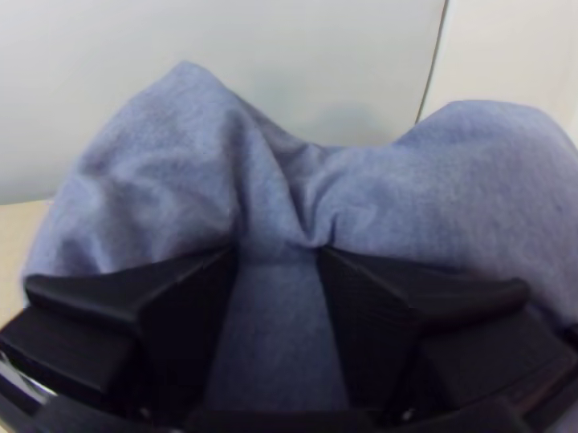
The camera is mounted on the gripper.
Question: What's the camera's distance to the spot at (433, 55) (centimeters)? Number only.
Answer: 37.2

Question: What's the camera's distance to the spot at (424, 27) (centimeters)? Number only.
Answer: 32.4

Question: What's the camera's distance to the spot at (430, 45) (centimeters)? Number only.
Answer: 35.4

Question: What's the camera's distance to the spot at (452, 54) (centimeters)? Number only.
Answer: 35.6

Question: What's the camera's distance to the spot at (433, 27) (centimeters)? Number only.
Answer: 32.5

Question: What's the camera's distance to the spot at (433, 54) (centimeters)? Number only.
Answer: 36.9

